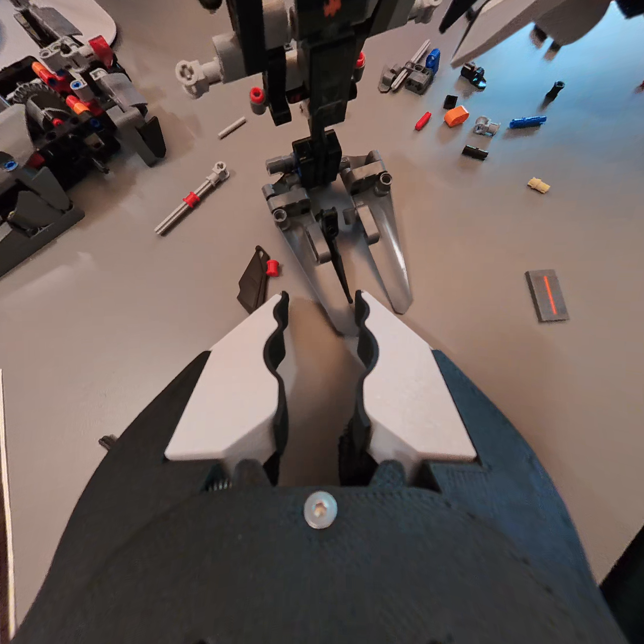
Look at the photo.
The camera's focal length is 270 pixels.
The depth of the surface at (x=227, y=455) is 0.062 meters.
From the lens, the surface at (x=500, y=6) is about 0.148 meters away.
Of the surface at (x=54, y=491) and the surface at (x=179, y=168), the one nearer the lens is the surface at (x=54, y=491).
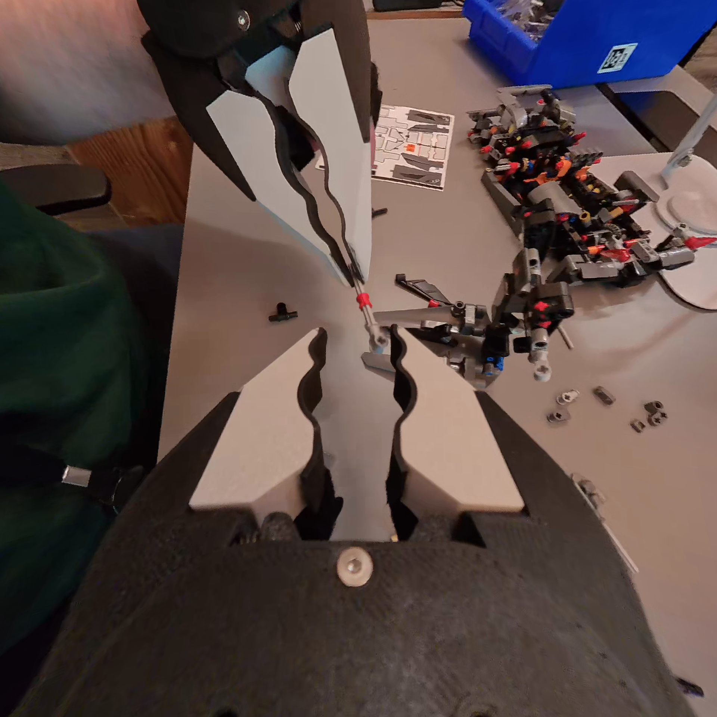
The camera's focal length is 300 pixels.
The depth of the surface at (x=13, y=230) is 0.167 meters.
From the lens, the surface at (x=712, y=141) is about 0.404 meters away.
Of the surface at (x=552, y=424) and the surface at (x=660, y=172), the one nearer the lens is the surface at (x=552, y=424).
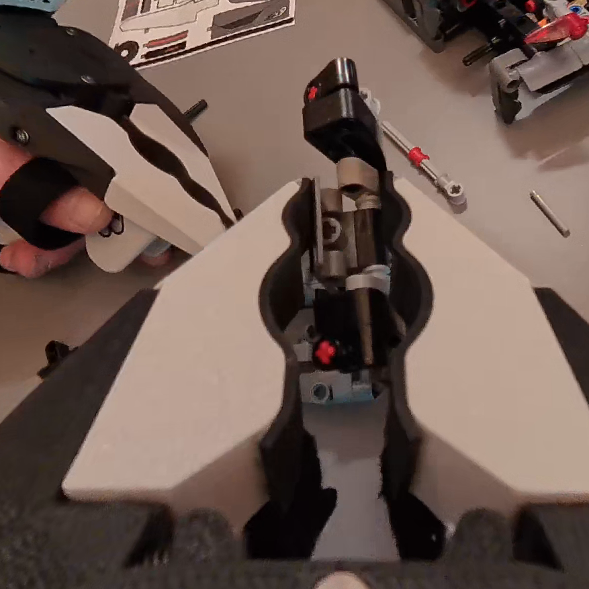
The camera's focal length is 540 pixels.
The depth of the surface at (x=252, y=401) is 0.076 meters.
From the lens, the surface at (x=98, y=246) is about 0.254 meters away.
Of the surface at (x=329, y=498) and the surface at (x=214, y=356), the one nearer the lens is the surface at (x=214, y=356).
